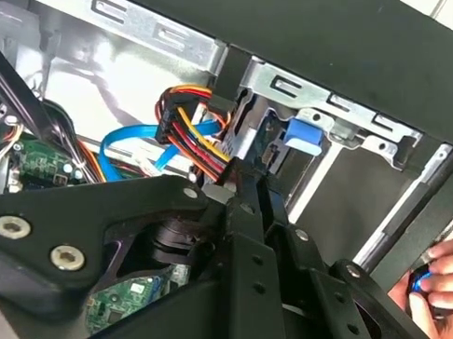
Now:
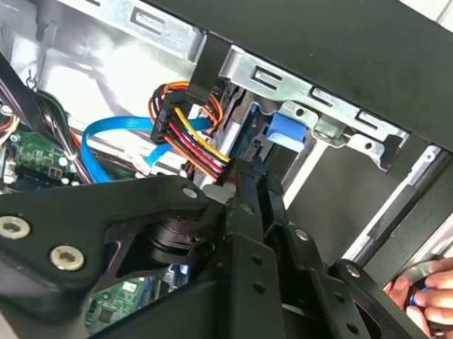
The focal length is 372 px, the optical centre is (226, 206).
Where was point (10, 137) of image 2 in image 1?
[14, 146]
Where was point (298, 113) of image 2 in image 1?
[315, 118]
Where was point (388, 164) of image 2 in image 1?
[400, 163]
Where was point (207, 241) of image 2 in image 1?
moved
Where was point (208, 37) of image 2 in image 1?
[229, 49]
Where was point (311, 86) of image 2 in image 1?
[330, 92]
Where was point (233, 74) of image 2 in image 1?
[254, 84]
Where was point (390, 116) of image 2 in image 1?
[404, 118]
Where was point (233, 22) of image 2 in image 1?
[255, 35]
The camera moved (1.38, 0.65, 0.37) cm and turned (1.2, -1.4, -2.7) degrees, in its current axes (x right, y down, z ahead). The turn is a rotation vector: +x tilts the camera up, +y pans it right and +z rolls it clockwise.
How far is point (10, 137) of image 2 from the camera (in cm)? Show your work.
Same point in image 1: (14, 146)
Lens distortion: small
Without the rotation = (14, 146) rotated by (-1.2, 1.4, 2.7) degrees = (29, 145)
Shift in x = 29 - 10 = 19 px
Pixels from centre = 29 - 226 = -197 px
Depth = (focal length * move right - pixels from centre * move ahead) / shift = (372 * 1.38 - (-197) * 0.37) / 19 = (513.36 - (-72.89)) / 19 = 586.25 / 19 = 30.9 cm
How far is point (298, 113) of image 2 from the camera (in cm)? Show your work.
Same point in image 1: (315, 118)
Lens distortion: small
Without the rotation = (315, 118) rotated by (-1.2, 1.4, 2.7) degrees = (328, 130)
Shift in x = 328 - 298 = 30 px
Pixels from centre = 328 - 226 = 102 px
Depth = (focal length * move right - pixels from centre * move ahead) / shift = (372 * 1.38 - 102 * 0.37) / 30 = (513.36 - 37.74) / 30 = 475.62 / 30 = 15.9 cm
